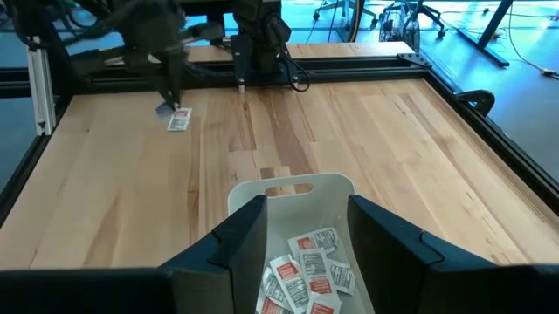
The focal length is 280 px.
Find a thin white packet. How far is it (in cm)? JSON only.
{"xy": [286, 269], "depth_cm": 31.4}
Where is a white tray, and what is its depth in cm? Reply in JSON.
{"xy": [306, 212], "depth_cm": 35.5}
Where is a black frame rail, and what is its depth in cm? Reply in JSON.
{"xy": [352, 69], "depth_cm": 63.9}
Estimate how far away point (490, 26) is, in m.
2.75
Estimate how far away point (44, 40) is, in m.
0.44
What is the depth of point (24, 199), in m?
0.36
